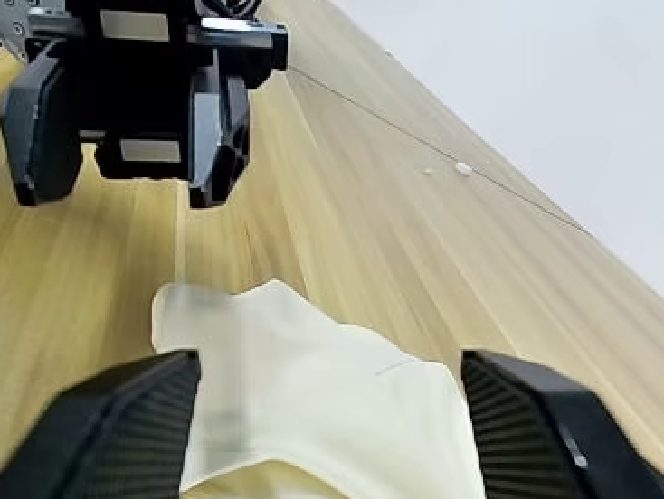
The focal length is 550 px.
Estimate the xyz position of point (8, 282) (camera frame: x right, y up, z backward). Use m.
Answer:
(-0.137, -0.014, -0.222)

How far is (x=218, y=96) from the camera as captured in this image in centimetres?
18.6

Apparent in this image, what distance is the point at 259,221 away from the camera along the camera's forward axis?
0.374 m

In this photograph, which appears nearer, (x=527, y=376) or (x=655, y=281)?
(x=527, y=376)

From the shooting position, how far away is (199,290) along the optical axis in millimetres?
276

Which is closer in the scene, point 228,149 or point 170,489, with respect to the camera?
point 170,489

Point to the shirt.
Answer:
(315, 458)

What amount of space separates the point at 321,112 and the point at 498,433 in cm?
61.1

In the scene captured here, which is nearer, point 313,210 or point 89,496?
point 89,496

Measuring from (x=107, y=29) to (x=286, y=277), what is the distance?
0.175 m

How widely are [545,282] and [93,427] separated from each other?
52.9cm

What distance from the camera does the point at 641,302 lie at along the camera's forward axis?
63.9 cm

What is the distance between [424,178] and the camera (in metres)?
0.629

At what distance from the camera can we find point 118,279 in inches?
10.02

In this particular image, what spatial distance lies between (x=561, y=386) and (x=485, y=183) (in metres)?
0.674

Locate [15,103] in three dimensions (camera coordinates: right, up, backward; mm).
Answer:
(-91, 42, -158)

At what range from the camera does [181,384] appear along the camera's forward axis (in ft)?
0.293

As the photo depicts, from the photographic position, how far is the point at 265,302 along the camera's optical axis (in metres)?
0.293
